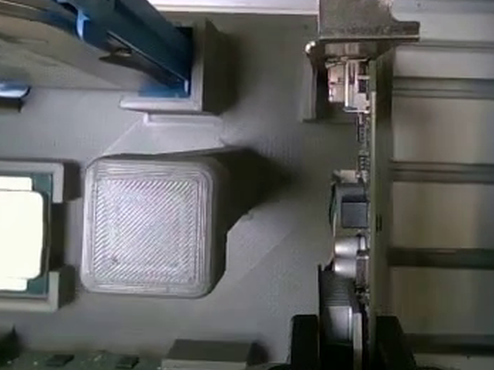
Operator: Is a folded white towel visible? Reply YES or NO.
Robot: NO
